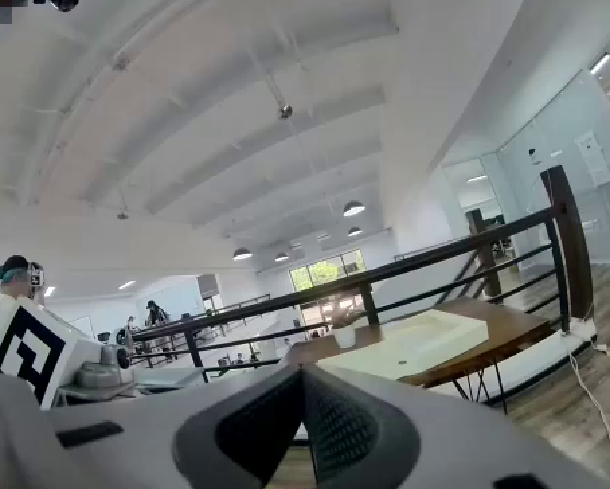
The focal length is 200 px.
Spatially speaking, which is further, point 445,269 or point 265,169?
point 265,169

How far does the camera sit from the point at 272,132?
131.17 inches

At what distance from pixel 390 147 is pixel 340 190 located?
1958mm

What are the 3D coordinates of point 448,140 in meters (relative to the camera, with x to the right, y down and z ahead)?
(1.765, -1.327, 2.118)

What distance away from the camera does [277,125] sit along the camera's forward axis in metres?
3.227

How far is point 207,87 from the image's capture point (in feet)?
6.874

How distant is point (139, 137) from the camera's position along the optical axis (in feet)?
7.518

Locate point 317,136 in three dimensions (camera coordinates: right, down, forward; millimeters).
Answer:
(247, -2084, 3713)

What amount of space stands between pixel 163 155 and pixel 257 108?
169.0 cm

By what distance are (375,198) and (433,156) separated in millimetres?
3070

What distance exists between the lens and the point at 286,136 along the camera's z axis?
3.482m

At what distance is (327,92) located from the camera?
285.7 cm

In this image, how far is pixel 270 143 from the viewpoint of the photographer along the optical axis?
137.60 inches

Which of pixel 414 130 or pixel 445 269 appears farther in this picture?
pixel 414 130

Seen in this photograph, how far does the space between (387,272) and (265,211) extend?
487.3 centimetres

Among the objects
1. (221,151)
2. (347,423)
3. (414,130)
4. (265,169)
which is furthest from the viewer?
(265,169)

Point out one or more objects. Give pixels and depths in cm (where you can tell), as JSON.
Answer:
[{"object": "sheet", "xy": [383, 356], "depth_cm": 60.8}, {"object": "table", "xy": [527, 333]}]

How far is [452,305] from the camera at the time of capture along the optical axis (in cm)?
85.0
